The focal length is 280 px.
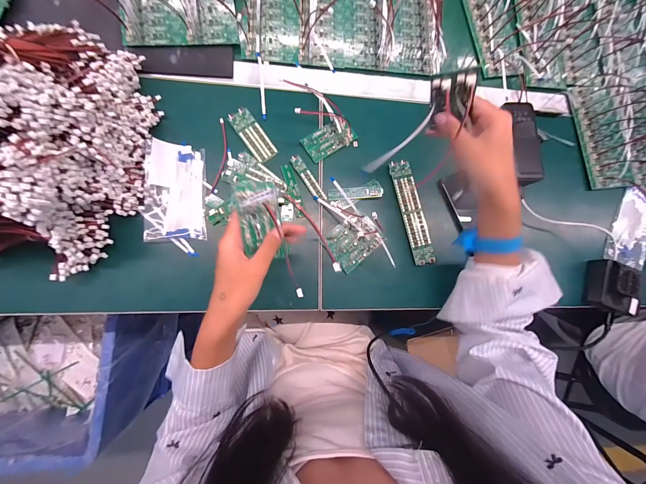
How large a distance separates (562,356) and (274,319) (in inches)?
42.18

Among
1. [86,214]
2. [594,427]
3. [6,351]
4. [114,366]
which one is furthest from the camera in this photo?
[594,427]

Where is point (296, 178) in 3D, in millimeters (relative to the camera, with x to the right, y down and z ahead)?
(-40, -98, 431)

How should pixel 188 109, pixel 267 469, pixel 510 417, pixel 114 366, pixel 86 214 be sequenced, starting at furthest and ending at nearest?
1. pixel 114 366
2. pixel 188 109
3. pixel 86 214
4. pixel 510 417
5. pixel 267 469

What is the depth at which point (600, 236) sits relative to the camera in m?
0.482

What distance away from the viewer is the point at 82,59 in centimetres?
35.1

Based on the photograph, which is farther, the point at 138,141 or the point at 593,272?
the point at 593,272

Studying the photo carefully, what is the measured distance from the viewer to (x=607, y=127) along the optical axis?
48.0 cm

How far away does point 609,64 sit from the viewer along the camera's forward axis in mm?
472

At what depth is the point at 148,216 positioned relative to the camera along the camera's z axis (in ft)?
1.284

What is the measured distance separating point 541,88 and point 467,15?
0.186 m

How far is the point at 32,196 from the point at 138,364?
435 mm

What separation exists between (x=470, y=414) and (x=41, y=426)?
0.752 m

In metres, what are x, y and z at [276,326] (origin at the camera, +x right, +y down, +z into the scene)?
(-0.087, 0.157, 0.521)

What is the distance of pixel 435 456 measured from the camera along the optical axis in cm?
21.7

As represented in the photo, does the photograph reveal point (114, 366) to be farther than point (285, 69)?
Yes

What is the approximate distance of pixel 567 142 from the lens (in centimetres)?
49.8

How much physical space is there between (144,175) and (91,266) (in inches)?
5.48

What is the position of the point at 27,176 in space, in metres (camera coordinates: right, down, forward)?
(-0.281, -0.062, 0.265)

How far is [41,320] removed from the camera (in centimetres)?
60.7

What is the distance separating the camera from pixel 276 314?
0.509 metres

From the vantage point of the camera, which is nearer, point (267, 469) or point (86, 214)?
point (267, 469)

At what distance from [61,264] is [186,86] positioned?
30.0 centimetres
